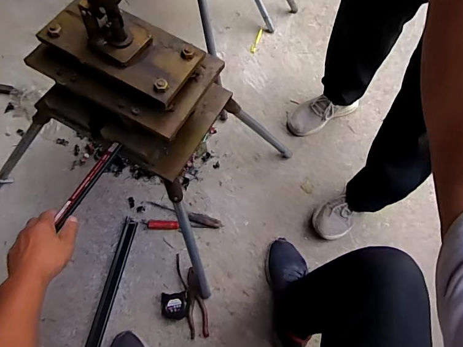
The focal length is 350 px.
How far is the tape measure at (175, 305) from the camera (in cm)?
91.2
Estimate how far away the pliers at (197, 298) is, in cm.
93.6
